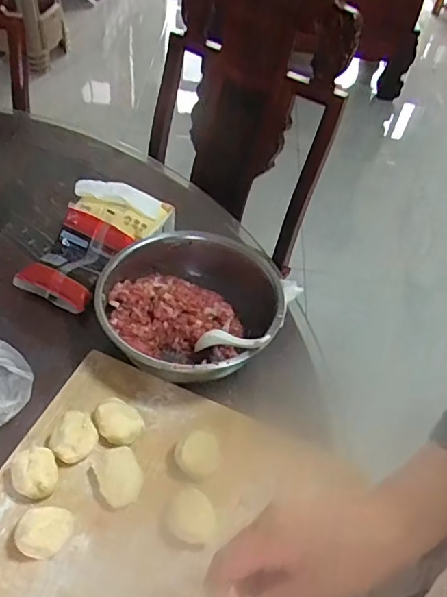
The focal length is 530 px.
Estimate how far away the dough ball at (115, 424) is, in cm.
57.5
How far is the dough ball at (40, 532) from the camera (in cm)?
49.3
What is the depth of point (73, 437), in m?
0.54
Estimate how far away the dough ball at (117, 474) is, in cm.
53.9
